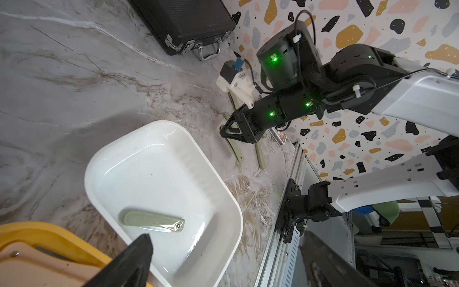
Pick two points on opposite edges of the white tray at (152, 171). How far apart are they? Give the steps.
Actual size ≈ 24.5 cm
Opposite edges: (116, 140), (225, 269)
Apparent size = √((225 − 116)² + (269 − 140)²) = 169 px
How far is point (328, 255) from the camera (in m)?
0.072
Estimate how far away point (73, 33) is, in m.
0.274
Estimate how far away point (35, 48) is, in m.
0.236
